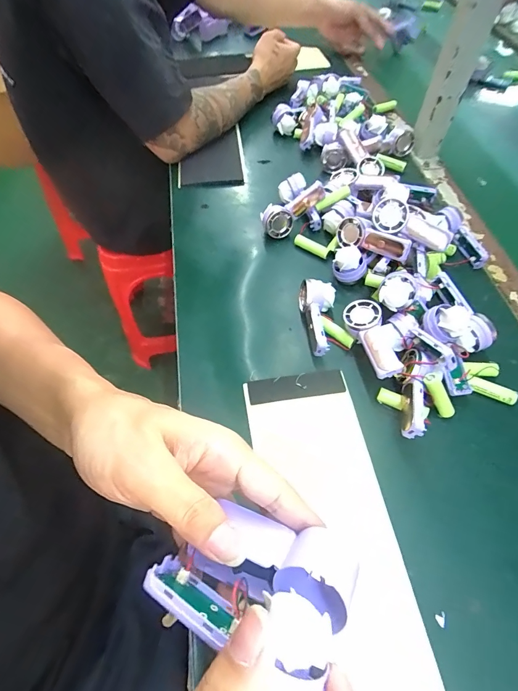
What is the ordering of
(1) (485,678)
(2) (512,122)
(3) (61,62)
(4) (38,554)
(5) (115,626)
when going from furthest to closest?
1. (2) (512,122)
2. (3) (61,62)
3. (5) (115,626)
4. (4) (38,554)
5. (1) (485,678)

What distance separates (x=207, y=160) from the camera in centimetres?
62.0

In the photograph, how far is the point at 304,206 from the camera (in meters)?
0.51

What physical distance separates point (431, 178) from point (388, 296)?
0.32 metres

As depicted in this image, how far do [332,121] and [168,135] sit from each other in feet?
0.93

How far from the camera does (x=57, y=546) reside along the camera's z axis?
0.31m

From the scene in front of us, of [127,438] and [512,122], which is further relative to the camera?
[512,122]

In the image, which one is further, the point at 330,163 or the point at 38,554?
the point at 330,163

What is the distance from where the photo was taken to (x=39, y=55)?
528mm

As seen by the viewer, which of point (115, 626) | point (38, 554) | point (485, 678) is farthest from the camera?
point (115, 626)

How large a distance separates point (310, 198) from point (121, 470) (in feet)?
1.53

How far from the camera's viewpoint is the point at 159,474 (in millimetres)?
182

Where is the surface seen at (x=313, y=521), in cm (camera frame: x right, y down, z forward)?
(3.1, 9.9, 20.4)

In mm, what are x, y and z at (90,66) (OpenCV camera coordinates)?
(-241, -398, 519)

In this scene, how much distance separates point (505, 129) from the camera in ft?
2.45

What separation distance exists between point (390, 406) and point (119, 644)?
35.6 cm

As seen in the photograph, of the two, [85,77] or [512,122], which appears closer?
[85,77]

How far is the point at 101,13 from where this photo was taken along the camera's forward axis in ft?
1.53

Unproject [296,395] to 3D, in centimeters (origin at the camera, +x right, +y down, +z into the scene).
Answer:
(3.9, 5.2, 37.7)

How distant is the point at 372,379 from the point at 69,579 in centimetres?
34.2

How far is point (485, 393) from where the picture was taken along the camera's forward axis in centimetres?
37.2

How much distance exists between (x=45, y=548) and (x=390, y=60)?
1061 millimetres

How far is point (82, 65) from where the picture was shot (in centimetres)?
52.0
